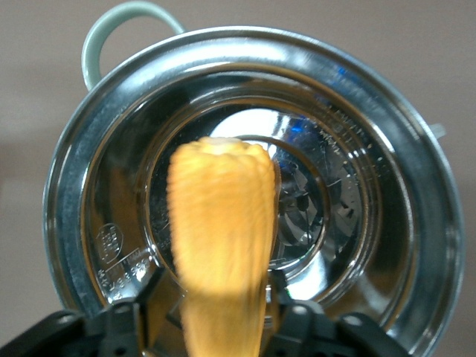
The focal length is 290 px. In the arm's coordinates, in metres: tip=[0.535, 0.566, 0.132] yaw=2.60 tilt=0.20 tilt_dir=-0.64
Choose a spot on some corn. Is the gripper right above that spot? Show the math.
Corn: pixel (220, 180)
Spot straight below the gripper: (220, 284)
Gap right in the image: about 0.003 m
Gap up in the image: about 0.060 m
Image right, in the arm's axes = (cos(yaw), sin(yaw)) = (cos(2.60), sin(2.60)) = (-0.857, 0.516)
Image up, in the arm's axes = (-sin(yaw), cos(yaw)) = (-0.516, -0.857)
Move = gap right * image right + gap up * image up = 0.003 * (-0.857, 0.516) + 0.060 * (-0.516, -0.857) = (-0.034, -0.050) m
Goal = tip + move = (0.535, 0.566) + (-0.034, -0.050) = (0.501, 0.516) m
Length of the move = sqrt((-0.034)^2 + (-0.050)^2) = 0.060 m
Lined up (within 0.02 m)? 0.060 >= 0.02, so no
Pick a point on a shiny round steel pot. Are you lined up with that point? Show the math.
Shiny round steel pot: pixel (369, 239)
Spot straight below the gripper: (220, 284)
Gap right in the image: about 0.094 m
Gap up in the image: about 0.010 m
Image right, in the arm's axes = (cos(yaw), sin(yaw)) = (cos(2.60), sin(2.60)) = (-0.857, 0.516)
Image up, in the arm's axes = (-sin(yaw), cos(yaw)) = (-0.516, -0.857)
Move = gap right * image right + gap up * image up = 0.094 * (-0.857, 0.516) + 0.010 * (-0.516, -0.857) = (-0.086, 0.040) m
Goal = tip + move = (0.535, 0.566) + (-0.086, 0.040) = (0.449, 0.606) m
Length of the move = sqrt((-0.086)^2 + 0.040^2) = 0.095 m
Lined up (within 0.02 m)? 0.095 >= 0.02, so no
